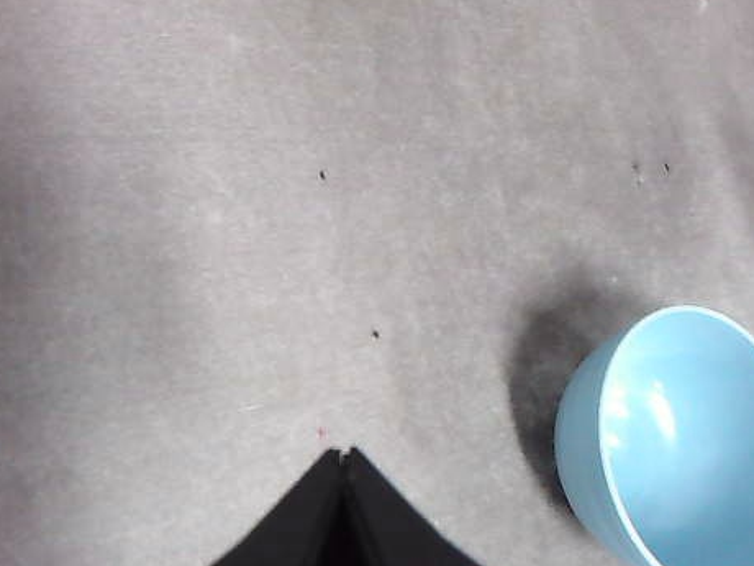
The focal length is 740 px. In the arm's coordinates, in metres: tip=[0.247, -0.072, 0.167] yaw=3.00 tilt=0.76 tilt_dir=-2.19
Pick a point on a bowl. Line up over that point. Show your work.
Bowl: pixel (690, 453)
Going straight down, the gripper lands at: (163, 532)
Gap right in the image: about 0.253 m
Gap up in the image: about 0.038 m
Image right, in the arm's axes = (cos(yaw), sin(yaw)) = (cos(3.00), sin(3.00)) = (-0.990, 0.141)
Image up, in the arm's axes = (-sin(yaw), cos(yaw)) = (-0.141, -0.990)
Move = gap right * image right + gap up * image up = 0.253 * (-0.990, 0.141) + 0.038 * (-0.141, -0.990) = (-0.256, -0.002) m
Goal = tip + move = (0.247, -0.072) + (-0.256, -0.002) = (-0.009, -0.074) m
Length of the move = sqrt((-0.256)^2 + (-0.002)^2) = 0.256 m
Lined up before the move (within 0.02 m)? 0.256 >= 0.02, so no
